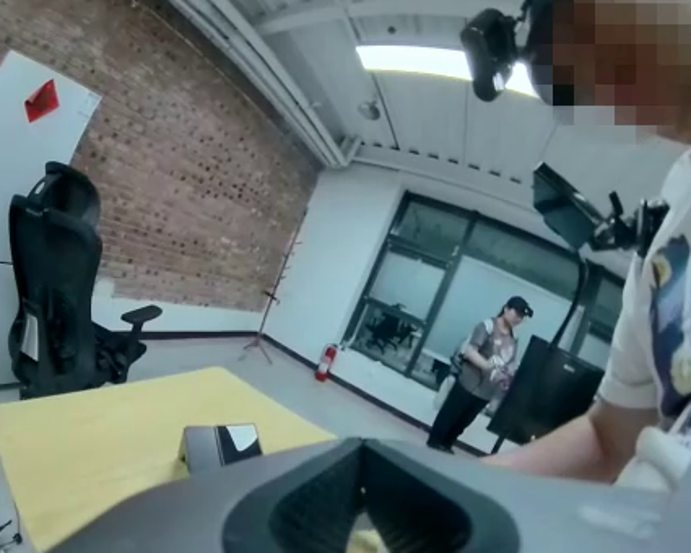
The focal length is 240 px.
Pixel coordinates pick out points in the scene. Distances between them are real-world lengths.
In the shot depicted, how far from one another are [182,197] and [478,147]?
2.592m

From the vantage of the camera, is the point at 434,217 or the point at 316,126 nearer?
the point at 316,126

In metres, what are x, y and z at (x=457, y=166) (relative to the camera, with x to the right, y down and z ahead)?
(1.183, -1.219, 2.479)

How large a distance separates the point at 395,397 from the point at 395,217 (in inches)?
83.82

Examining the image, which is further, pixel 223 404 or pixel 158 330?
pixel 158 330

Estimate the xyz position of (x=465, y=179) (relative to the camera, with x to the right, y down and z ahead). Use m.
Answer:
(1.243, -1.056, 2.422)

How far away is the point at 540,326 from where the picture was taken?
2.225 metres

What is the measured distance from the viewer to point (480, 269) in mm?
2602

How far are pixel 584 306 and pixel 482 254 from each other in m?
1.329

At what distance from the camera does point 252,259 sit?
2.656 meters

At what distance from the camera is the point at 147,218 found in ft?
5.216

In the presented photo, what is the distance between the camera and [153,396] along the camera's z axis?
409 millimetres

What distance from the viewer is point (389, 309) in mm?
2829

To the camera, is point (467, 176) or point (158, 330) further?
point (467, 176)

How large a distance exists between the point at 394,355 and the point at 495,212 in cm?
200.7

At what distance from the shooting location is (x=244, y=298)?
271.3 centimetres

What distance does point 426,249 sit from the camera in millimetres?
2869

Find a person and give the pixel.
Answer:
[490, 371]
